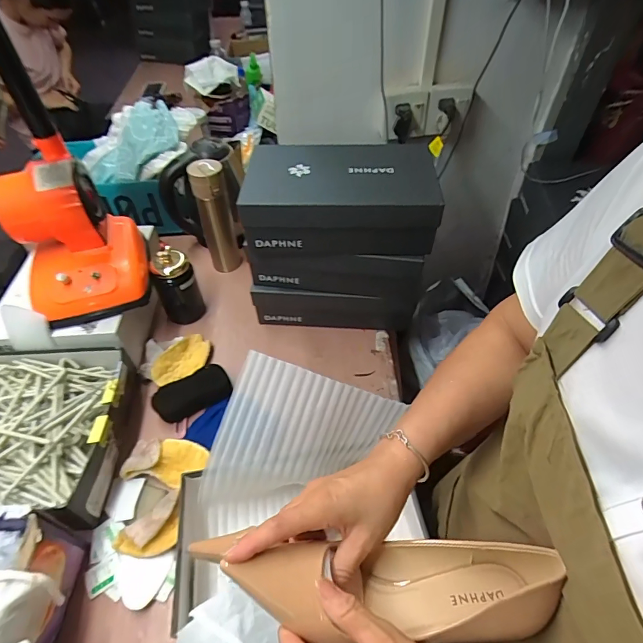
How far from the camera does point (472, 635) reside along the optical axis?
0.946 ft

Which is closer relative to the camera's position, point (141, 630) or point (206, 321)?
point (141, 630)

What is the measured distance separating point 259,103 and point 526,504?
1099mm

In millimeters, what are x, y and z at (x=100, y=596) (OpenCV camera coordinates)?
(-284, 353, 527)

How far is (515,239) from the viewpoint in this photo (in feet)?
3.10

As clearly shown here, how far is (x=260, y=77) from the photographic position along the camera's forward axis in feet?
4.15

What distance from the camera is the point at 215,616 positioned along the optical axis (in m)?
0.39

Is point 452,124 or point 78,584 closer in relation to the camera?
point 78,584

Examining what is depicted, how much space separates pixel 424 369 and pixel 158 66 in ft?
5.57

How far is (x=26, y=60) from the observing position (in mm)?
1265

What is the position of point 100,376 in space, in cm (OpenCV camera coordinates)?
(-37.7, 9.3, 69.9)

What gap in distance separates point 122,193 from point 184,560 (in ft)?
2.48

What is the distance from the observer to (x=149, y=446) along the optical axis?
2.061ft

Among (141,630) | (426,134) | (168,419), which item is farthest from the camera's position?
(426,134)

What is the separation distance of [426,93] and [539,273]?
1.992ft

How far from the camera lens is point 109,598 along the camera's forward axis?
525 millimetres

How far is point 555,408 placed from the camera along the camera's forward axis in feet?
0.89

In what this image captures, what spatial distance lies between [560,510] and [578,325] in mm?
118

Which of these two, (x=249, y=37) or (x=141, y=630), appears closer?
(x=141, y=630)

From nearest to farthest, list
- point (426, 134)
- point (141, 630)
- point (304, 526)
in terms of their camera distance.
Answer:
point (304, 526) → point (141, 630) → point (426, 134)

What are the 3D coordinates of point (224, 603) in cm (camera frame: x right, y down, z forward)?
(-9.4, 27.3, 39.8)

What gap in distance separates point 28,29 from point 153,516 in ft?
4.92

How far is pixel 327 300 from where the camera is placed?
753 mm
